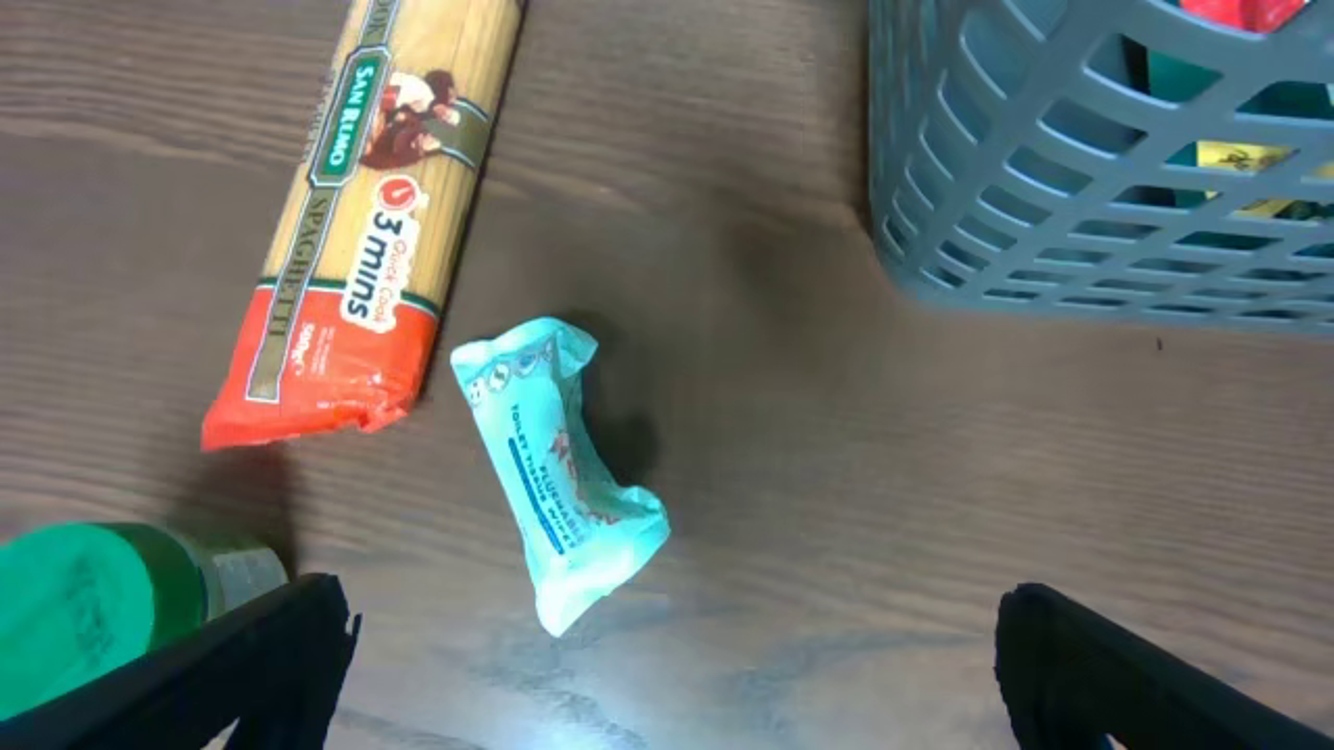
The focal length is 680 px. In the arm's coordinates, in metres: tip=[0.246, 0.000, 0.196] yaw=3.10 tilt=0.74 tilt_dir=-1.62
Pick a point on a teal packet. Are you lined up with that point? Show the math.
Teal packet: pixel (595, 530)
Going straight down, the gripper lands at: (662, 587)
Offset right in the picture ≈ -0.025 m
Offset up in the picture ≈ 0.021 m
Picture right, in the arm's axes = (cos(yaw), sin(yaw)) = (cos(3.10), sin(3.10)) = (-0.999, 0.042)
Picture up, in the arm's axes = (-sin(yaw), cos(yaw)) = (-0.042, -0.999)
Move = offset right × picture right + offset up × picture up = -0.025 × (-0.999, 0.042) + 0.021 × (-0.042, -0.999) = (0.024, -0.022) m
Target = tip + move = (0.246, 0.000) + (0.024, -0.022) = (0.270, -0.022) m
Distance to move = √(0.024² + (-0.022)²) = 0.033 m
Lined up (within 0.02 m)? 0.033 ≥ 0.02, so no
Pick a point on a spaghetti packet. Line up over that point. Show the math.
Spaghetti packet: pixel (336, 340)
Going straight down, the gripper lands at: (662, 587)
Offset right in the picture ≈ -0.142 m
Offset up in the picture ≈ 0.100 m
Picture right, in the arm's axes = (cos(yaw), sin(yaw)) = (cos(3.10), sin(3.10)) = (-0.999, 0.042)
Picture up, in the arm's axes = (-sin(yaw), cos(yaw)) = (-0.042, -0.999)
Move = offset right × picture right + offset up × picture up = -0.142 × (-0.999, 0.042) + 0.100 × (-0.042, -0.999) = (0.138, -0.106) m
Target = tip + move = (0.246, 0.000) + (0.138, -0.106) = (0.384, -0.106) m
Distance to move = √(0.138² + (-0.106)²) = 0.174 m
Already lined up (within 0.02 m)? 0.174 ≥ 0.02, so no
